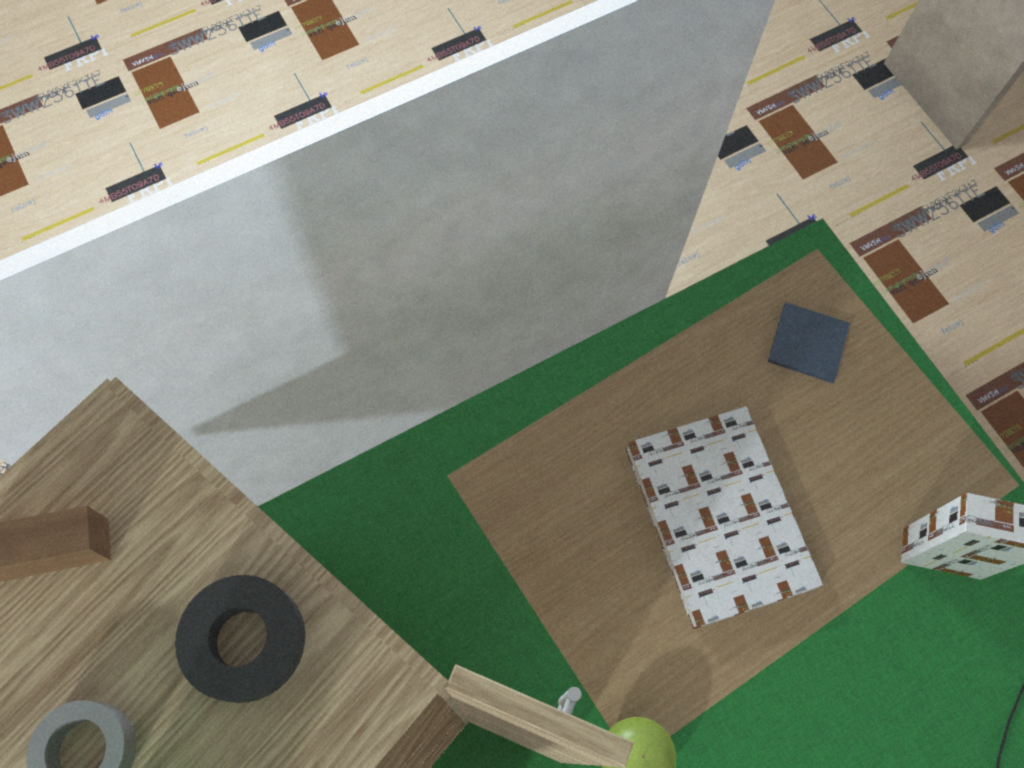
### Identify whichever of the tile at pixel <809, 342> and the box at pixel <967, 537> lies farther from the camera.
The tile

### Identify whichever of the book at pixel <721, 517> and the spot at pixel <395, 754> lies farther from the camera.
The book at pixel <721, 517>

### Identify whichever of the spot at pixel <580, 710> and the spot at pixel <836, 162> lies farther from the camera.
The spot at pixel <836, 162>

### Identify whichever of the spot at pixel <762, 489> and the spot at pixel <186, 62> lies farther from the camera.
The spot at pixel <186, 62>

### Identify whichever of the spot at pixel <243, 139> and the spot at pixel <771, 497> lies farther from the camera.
The spot at pixel <243, 139>

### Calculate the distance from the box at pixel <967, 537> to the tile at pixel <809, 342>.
32.9 cm

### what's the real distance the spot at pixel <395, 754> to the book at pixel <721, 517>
55.8 cm

